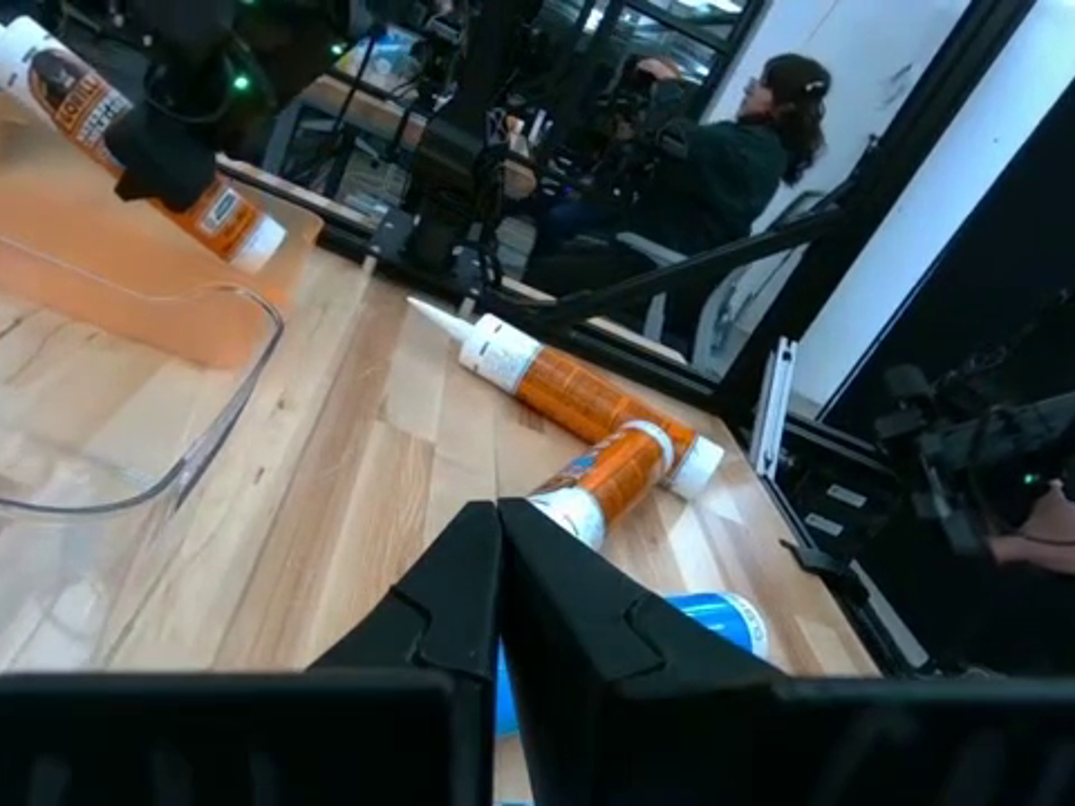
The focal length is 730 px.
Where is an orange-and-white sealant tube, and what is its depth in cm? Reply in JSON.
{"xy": [527, 368], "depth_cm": 60.4}
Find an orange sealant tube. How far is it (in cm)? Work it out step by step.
Pixel: (605, 480)
Edge pixels: (584, 455), (637, 503)
Size in the image = √((637 - 584)² + (503 - 455)²) = 72 px
True size ≈ 4.8 cm
Depth = focal length · true size / size in the image = 730 · 4.8 / 72 = 48.7 cm
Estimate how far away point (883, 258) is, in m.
3.109
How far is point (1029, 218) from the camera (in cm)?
242.0
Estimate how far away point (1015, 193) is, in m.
2.504
